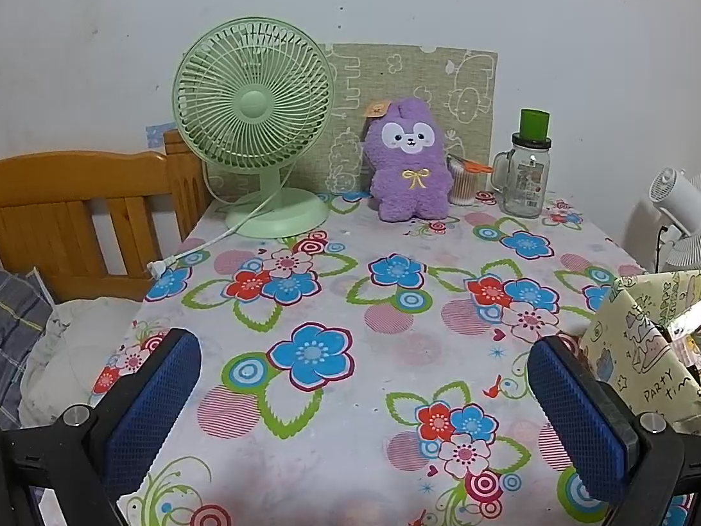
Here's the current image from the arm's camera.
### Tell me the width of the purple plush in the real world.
12.4 centimeters

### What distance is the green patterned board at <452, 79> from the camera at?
70.0 centimeters

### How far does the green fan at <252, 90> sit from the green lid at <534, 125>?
45.1 centimeters

